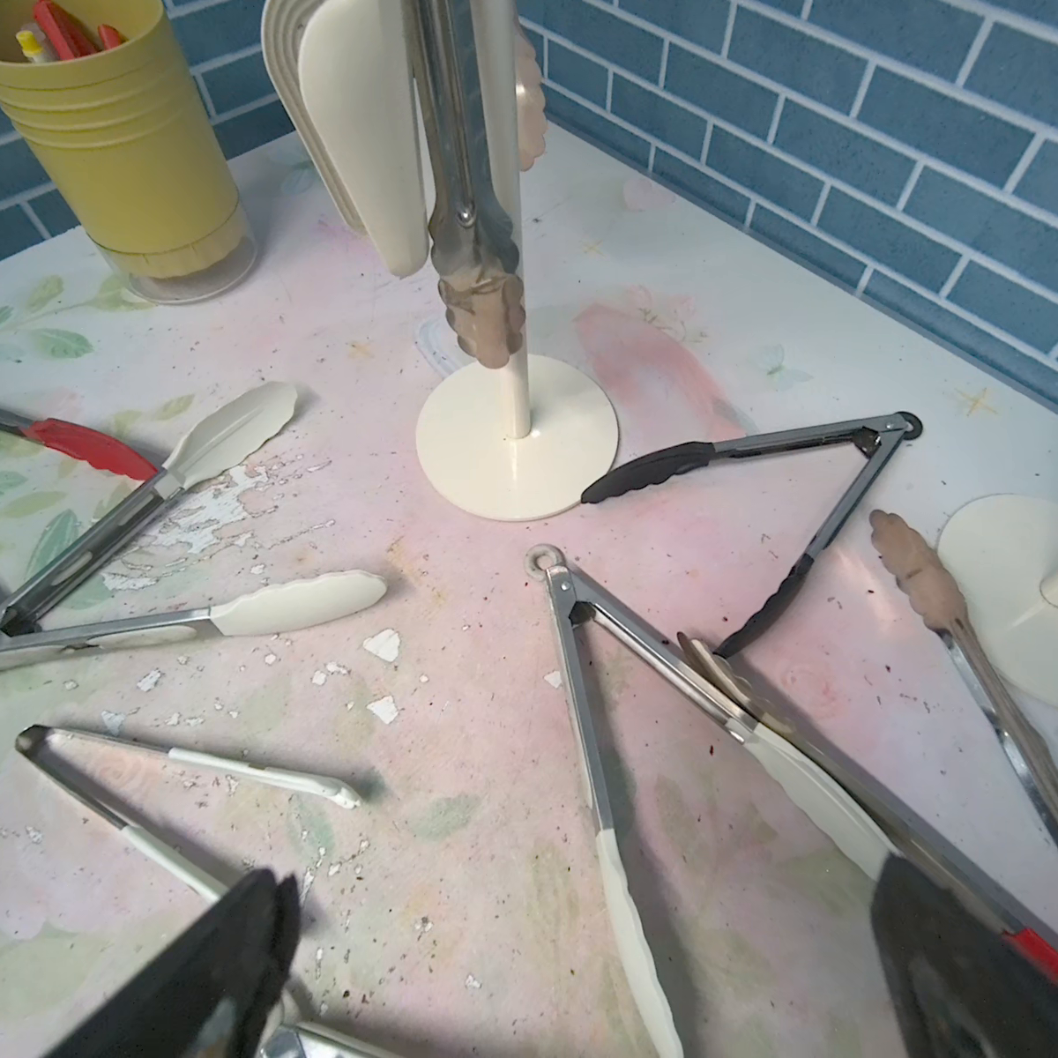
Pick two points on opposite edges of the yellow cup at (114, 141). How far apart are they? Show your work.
Physical size ≈ 11.2 cm
Edges: (54, 183), (196, 85)
Size in pixels = √((196 − 54)² + (183 − 85)²) = 173 px
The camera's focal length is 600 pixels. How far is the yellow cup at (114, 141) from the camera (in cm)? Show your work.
Distance = focal length × physical size / size in pixels = 600 × 11.2 / 173 = 38.8 cm
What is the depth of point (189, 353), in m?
0.454
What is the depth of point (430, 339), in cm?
47.0
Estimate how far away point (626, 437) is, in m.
0.429
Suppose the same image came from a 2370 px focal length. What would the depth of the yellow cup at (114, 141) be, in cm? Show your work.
Distance = focal length × physical size / size in pixels = 2370 × 11.2 / 173 = 153.4 cm
